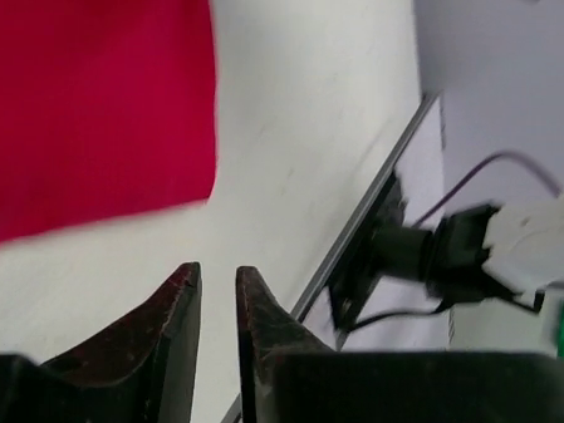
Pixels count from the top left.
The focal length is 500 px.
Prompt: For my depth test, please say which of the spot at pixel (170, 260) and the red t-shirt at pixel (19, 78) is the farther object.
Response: spot at pixel (170, 260)

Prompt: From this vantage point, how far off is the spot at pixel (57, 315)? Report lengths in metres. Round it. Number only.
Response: 0.22

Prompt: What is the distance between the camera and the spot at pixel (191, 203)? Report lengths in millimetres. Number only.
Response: 289

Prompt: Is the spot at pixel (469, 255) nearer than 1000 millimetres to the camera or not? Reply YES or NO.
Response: YES

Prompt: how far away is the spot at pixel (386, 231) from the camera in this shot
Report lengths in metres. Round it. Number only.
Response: 0.53

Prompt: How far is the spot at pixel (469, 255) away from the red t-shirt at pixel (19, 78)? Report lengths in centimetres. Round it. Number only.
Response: 40

